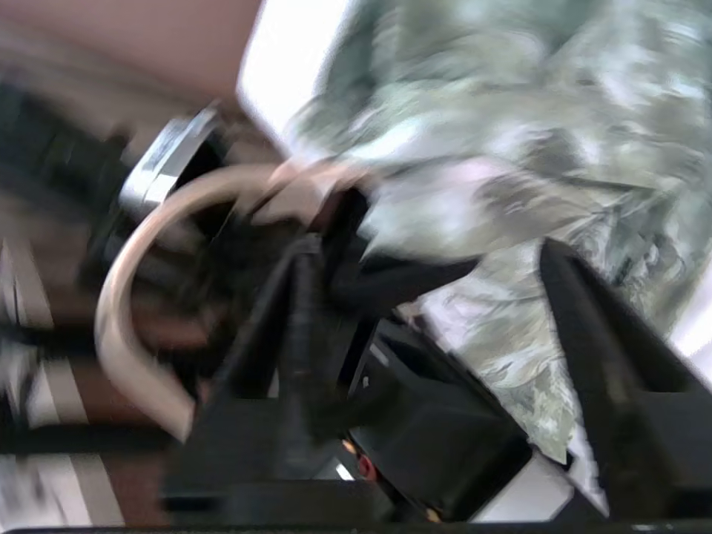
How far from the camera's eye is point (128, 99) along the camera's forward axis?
1.436 meters

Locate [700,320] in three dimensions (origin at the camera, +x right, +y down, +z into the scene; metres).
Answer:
(0.288, 0.045, 0.373)

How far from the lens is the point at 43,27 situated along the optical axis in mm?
1307

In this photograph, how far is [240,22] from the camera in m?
1.541

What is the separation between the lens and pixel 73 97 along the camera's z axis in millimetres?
1310

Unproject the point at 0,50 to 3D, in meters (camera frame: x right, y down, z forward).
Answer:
(-0.837, -0.512, 1.188)

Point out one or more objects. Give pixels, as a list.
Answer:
- shirt (536, 133)

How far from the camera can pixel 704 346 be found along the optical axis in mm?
368

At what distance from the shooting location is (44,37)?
132.0 cm

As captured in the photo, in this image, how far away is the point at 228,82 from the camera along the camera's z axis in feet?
5.381

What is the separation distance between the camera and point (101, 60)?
4.662 feet
